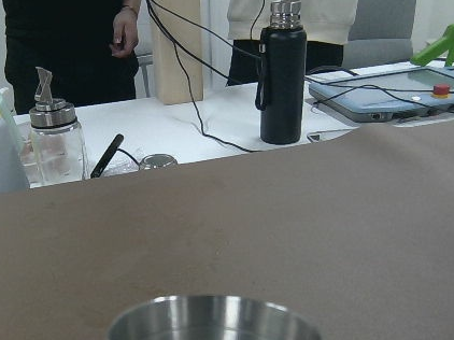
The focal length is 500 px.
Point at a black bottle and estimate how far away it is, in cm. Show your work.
Position in the image: (284, 39)
Edges: (260, 70), (303, 73)
Apparent size = √((303 − 260)² + (73 − 70)²) = 43 px
Real size ≈ 6.9 cm
Distance from the camera = focal length × real size / apparent size = 500 × 6.9 / 43 = 80.2 cm
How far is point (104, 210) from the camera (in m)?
0.47
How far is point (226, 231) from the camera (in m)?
0.42
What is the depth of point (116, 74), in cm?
146.5
